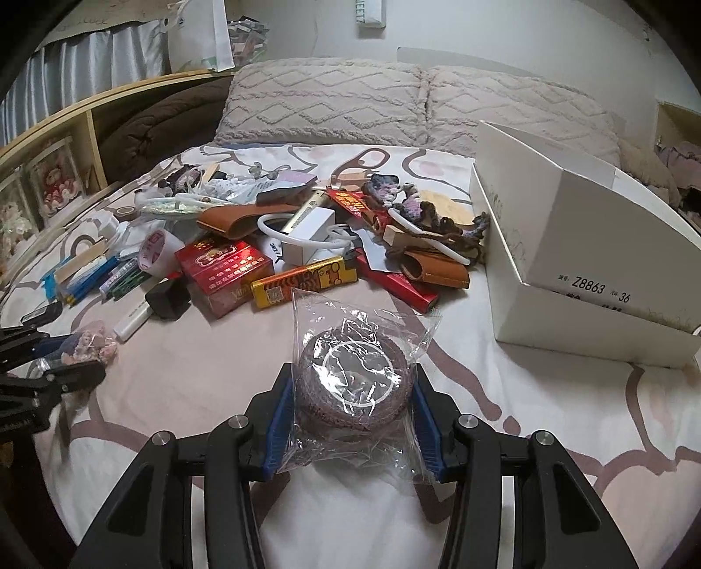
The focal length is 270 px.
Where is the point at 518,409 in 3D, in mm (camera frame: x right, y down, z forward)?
(87, 57, 116)

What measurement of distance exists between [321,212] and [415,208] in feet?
0.29

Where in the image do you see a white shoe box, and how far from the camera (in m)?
[582, 258], 0.105 m

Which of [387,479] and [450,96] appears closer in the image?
[387,479]

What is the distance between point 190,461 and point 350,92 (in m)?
0.83

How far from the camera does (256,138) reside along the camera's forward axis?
646 millimetres

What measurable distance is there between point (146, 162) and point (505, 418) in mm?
860

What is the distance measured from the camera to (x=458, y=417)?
0.07 m

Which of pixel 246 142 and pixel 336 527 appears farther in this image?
pixel 246 142

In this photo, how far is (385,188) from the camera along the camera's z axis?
27.1 cm

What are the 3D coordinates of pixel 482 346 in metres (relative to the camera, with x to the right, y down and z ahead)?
(0.080, 0.028, 0.153)

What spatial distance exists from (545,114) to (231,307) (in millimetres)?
890

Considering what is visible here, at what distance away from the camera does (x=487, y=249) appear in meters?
0.21

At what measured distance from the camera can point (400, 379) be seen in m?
0.10

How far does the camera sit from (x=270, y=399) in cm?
8.8

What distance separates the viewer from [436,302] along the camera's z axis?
18.1cm

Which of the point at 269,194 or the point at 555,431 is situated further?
the point at 269,194

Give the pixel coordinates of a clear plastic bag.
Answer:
(355, 385)

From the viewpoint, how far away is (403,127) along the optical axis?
1.978 ft
